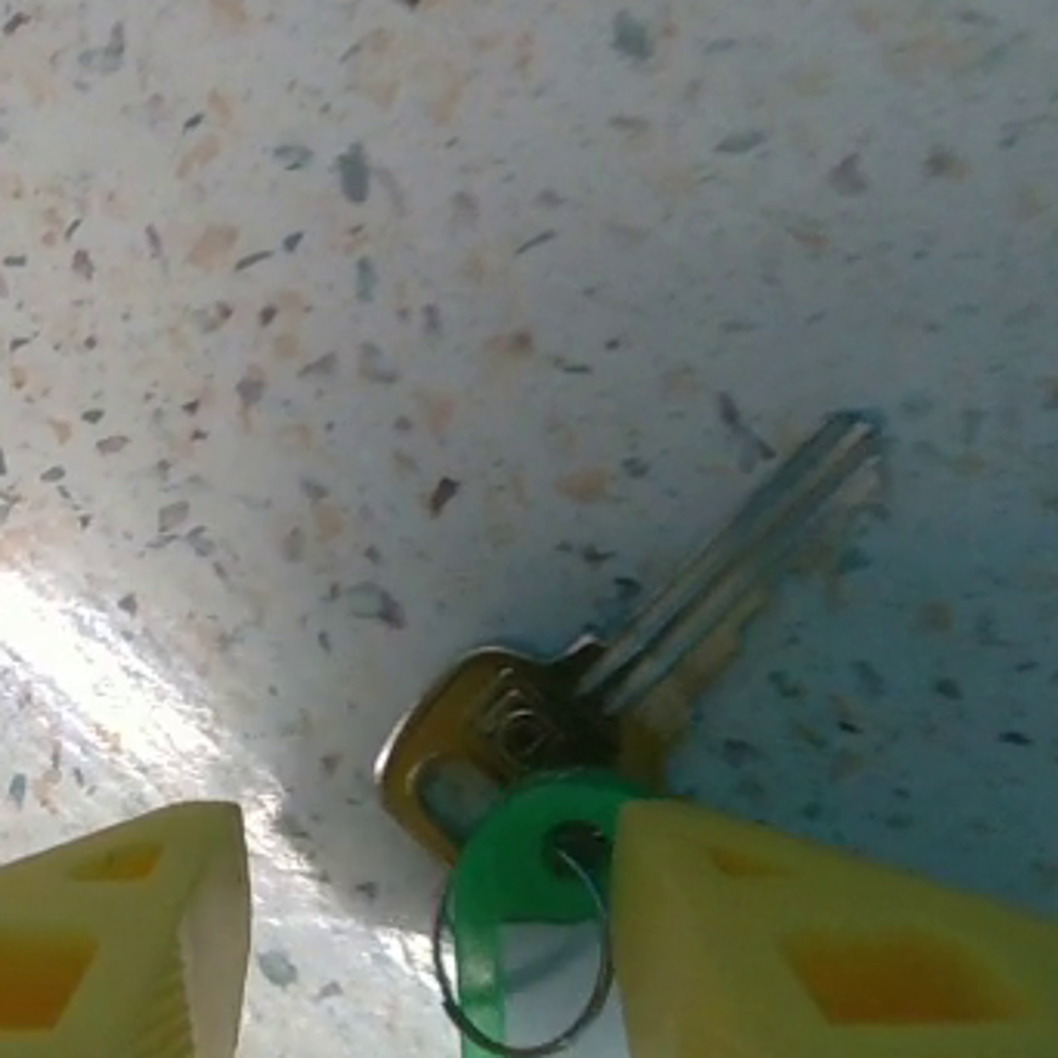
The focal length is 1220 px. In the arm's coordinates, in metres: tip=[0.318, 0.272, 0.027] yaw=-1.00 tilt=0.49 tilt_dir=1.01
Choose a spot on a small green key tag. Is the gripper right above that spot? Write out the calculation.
Small green key tag: pixel (524, 907)
Where the gripper would land: (463, 798)
Error right in the picture ≈ 0.005 m
Error up in the picture ≈ -0.008 m
Picture right, in the arm's axes = (cos(yaw), sin(yaw)) = (cos(-1.00), sin(-1.00)) = (0.540, -0.841)
Picture up, in the arm's axes = (-sin(yaw), cos(yaw)) = (0.841, 0.540)
Move = error right × picture right + error up × picture up = 0.005 × (0.540, -0.841) + (-0.008) × (0.841, 0.540) = (-0.004, -0.009) m
Goal = tip + move = (0.318, 0.272) + (-0.004, -0.009) = (0.314, 0.263) m
Distance to move = √((-0.004)² + (-0.009)²) = 0.010 m
Lined up (within 0.02 m)? 0.010 < 0.02, so yes
